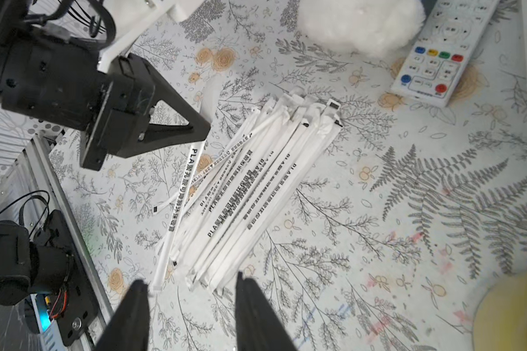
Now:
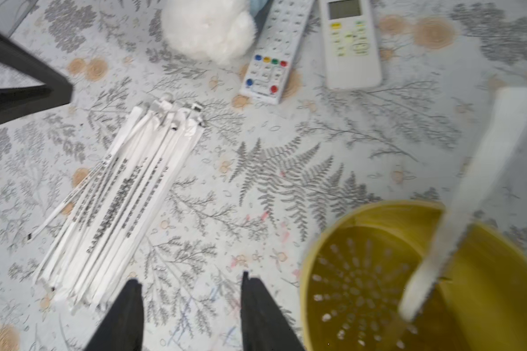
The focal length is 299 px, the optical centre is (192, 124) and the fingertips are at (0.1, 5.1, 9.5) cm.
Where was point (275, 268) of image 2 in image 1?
[429, 302]
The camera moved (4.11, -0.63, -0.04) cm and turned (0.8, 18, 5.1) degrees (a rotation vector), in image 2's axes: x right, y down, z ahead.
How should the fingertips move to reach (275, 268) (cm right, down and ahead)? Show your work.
In image 1: (429, 302)
Lens distortion: small
Corrected for the turn = (429, 302) rotated by (-0.8, -18, -5.1) degrees = (316, 262)
Parallax in x = 316 - 275 = 41 px
Pixels from centre = 316 - 192 = 124 px
Depth = (focal length * move right - pixels from centre * move ahead) / parallax = (299 * 4.11 - 124 * (-0.04)) / 41 = (1228.89 - (-4.96)) / 41 = 1233.85 / 41 = 30.1 cm
Right of the camera ≈ 8.4 cm
Down from the camera ≈ 13.5 cm
Offset = (right, down, depth) - fingertips = (8.4, 13.5, 30.1) - (0.1, 5.1, 9.5) = (8.3, 8.4, 20.6) cm
Between the fingers? no
